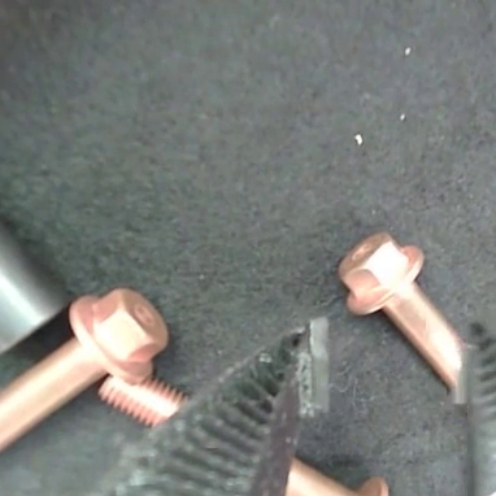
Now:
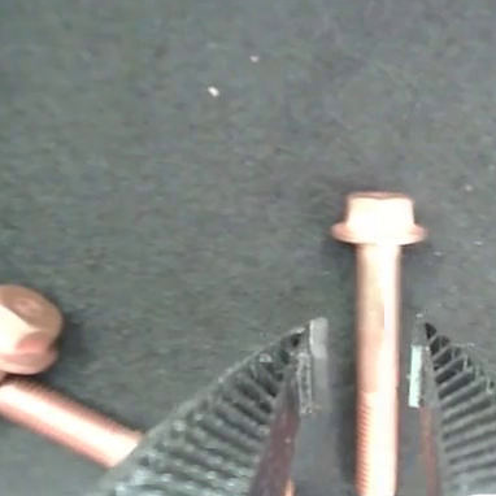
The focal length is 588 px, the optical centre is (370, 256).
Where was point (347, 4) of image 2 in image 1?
[492, 81]
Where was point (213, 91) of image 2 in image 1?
[358, 139]
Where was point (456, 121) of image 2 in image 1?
out of view
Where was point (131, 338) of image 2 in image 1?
[229, 361]
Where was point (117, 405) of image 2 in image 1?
hidden
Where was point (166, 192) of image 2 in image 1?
[293, 226]
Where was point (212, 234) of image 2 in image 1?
[326, 273]
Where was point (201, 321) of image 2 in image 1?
hidden
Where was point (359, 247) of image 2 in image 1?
moved
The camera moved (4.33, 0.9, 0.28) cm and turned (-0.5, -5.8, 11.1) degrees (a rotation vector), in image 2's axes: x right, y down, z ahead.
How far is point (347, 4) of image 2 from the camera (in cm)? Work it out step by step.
Match in image 1: (492, 81)
Lens distortion: small
With the camera's turn undone = (492, 81) rotated by (0.5, 5.8, -11.1) degrees = (518, 45)
Parallax in x = 518 − 347 = 171 px
Pixels from centre = 518 − 370 = 148 px
Depth = (focal length × move right − pixels from centre × move ahead) / parallax = (588 × 4.33 − 148 × 0.28) / 171 = (2546.04 − 41.44) / 171 = 2504.6 / 171 = 14.6 cm
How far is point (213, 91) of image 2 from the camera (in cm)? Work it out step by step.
Match in image 1: (358, 139)
Lens distortion: small
With the camera's turn undone = (358, 139) rotated by (0.5, 5.8, -11.1) degrees = (394, 132)
Parallax in x = 394 − 213 = 181 px
Pixels from centre = 394 − 370 = 24 px
Depth = (focal length × move right − pixels from centre × move ahead) / parallax = (588 × 4.33 − 24 × 0.28) / 181 = (2546.04 − 6.72) / 181 = 2539.32 / 181 = 14.0 cm
